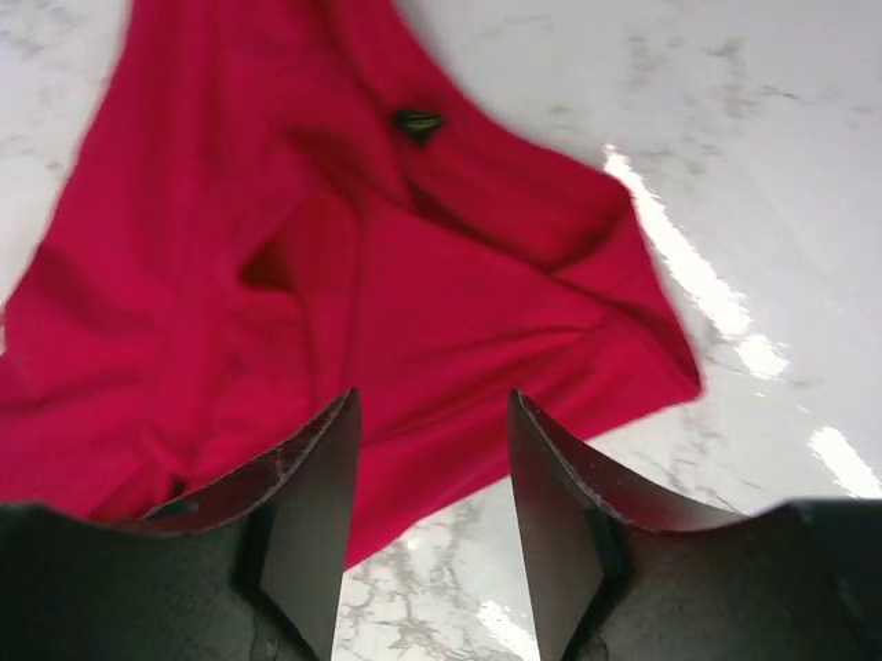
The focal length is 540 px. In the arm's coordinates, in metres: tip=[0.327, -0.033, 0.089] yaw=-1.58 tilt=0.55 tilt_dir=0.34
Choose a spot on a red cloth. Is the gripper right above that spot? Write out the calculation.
Red cloth: pixel (255, 254)
Going straight down, the gripper lands at: (471, 320)
Error right in the image ~ -0.087 m
Error up in the image ~ 0.026 m
Image right, in the arm's axes = (cos(yaw), sin(yaw)) = (cos(-1.58), sin(-1.58)) = (-0.009, -1.000)
Image up, in the arm's axes = (-sin(yaw), cos(yaw)) = (1.000, -0.009)
Move = error right * image right + error up * image up = -0.087 * (-0.009, -1.000) + 0.026 * (1.000, -0.009) = (0.027, 0.087) m
New position = tip + move = (0.327, -0.033) + (0.027, 0.087) = (0.354, 0.054) m
Distance to move = sqrt(0.027**2 + 0.087**2) = 0.091 m
Lined up (within 0.02 m)? 0.091 >= 0.02, so no
